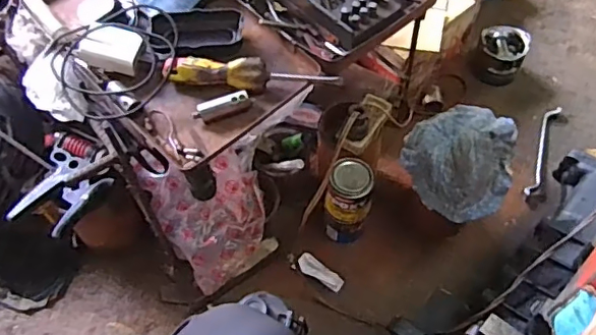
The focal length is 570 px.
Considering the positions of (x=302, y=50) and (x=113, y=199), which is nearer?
(x=302, y=50)

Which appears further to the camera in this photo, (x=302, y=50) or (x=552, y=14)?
(x=552, y=14)

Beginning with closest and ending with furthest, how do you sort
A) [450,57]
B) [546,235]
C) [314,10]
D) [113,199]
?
[314,10] → [546,235] → [113,199] → [450,57]

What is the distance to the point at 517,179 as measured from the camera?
99.8cm

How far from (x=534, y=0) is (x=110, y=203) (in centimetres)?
98.4

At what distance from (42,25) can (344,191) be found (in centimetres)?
45.0

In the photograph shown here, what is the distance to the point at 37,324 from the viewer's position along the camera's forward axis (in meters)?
0.895

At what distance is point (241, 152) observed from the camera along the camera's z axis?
92.3cm

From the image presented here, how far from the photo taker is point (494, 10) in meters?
1.250

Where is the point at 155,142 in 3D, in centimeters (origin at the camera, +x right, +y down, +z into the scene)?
(-15.5, -2.7, 63.1)

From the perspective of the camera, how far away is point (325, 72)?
66.3cm

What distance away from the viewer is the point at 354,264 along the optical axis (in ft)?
3.060

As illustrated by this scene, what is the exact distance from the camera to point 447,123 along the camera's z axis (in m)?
0.830

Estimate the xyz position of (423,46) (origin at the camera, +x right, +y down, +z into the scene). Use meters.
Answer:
(0.211, -0.203, 0.957)

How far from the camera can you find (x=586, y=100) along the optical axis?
1.106 metres

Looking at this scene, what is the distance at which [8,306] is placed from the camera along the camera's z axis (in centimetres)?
90.8

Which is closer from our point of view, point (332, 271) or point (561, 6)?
point (332, 271)

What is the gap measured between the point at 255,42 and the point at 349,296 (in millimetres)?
428

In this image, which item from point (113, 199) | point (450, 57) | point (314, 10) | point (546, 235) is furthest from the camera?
point (450, 57)

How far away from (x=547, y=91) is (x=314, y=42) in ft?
2.084

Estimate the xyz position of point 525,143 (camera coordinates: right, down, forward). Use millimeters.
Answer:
(425, -46, 1053)

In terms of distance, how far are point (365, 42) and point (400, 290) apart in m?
0.423

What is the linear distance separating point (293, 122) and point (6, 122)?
1.435 feet
